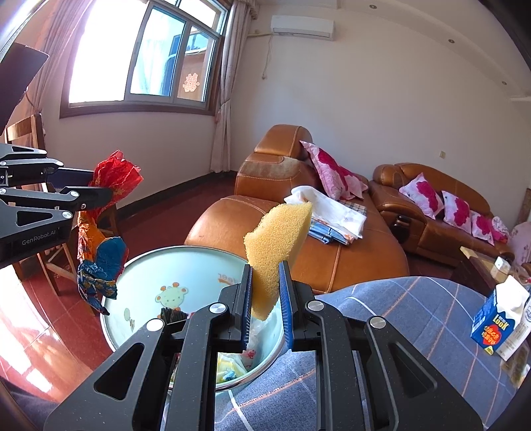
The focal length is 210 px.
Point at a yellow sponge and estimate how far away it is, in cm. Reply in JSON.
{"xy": [277, 240], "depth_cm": 13.4}
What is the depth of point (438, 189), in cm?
168.8
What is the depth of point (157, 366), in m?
0.047
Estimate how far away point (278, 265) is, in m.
0.124
